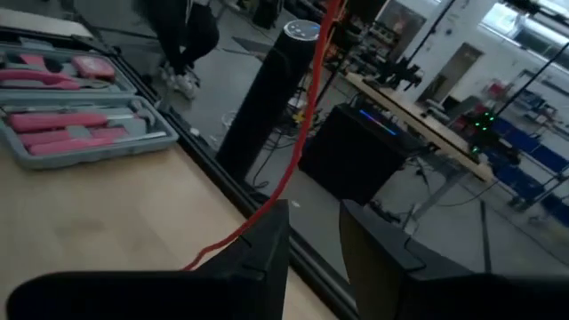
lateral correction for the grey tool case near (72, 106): left: 31.9cm
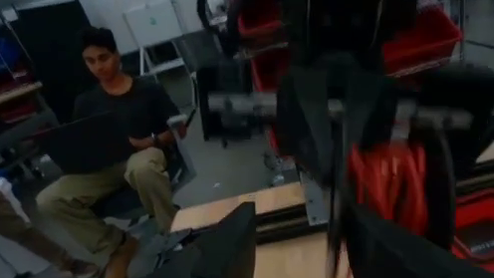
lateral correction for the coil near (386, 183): right: 3.4cm
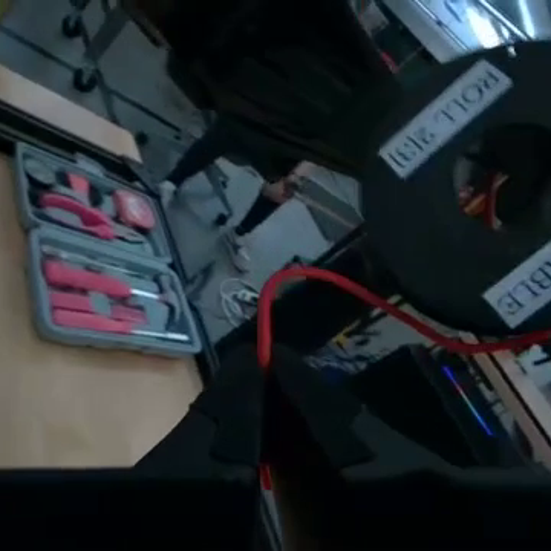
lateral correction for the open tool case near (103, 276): left: 12.9cm
